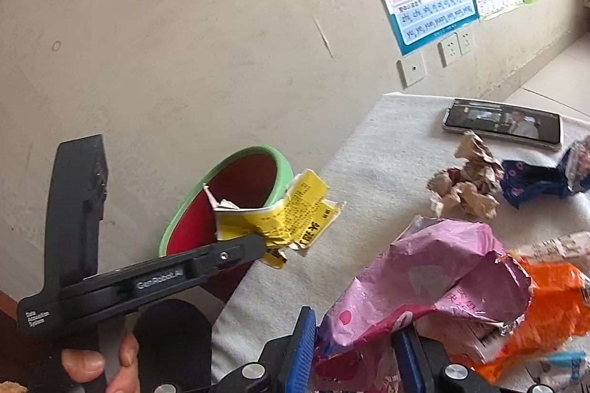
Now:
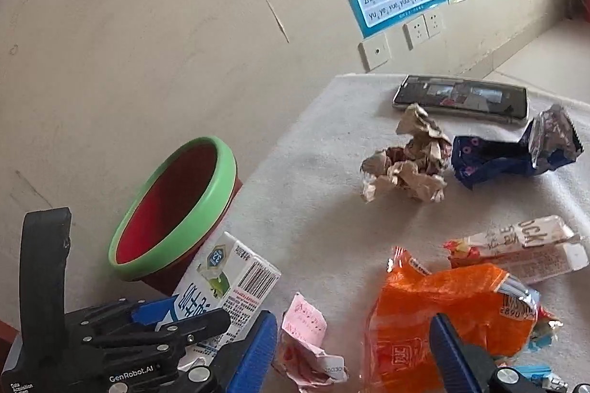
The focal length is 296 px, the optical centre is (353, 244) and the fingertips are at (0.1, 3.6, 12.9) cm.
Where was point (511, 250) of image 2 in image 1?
[552, 260]
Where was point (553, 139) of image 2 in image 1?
[585, 165]
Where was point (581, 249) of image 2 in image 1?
out of view
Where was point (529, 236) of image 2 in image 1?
[567, 248]
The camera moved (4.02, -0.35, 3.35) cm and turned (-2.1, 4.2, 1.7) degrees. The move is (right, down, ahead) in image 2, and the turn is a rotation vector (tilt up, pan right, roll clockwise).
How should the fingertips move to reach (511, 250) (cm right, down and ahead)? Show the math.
In image 1: (552, 260)
Lens distortion: too large to triangulate
Depth ≈ 17.0 cm
Right of the camera ≈ 10.1 cm
Down from the camera ≈ 0.4 cm
Offset = (right, down, depth) - fingertips = (10.1, 0.4, 17.0) - (0.1, 3.6, 12.9) = (10.0, -3.2, 4.1) cm
Between the fingers? no
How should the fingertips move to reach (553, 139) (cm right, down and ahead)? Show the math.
In image 1: (585, 165)
Lens distortion: too large to triangulate
Depth ≈ 19.5 cm
Right of the camera ≈ 16.8 cm
Down from the camera ≈ -8.8 cm
Offset = (right, down, depth) - fingertips = (16.8, -8.8, 19.5) - (0.1, 3.6, 12.9) = (16.7, -12.4, 6.6) cm
Between the fingers? no
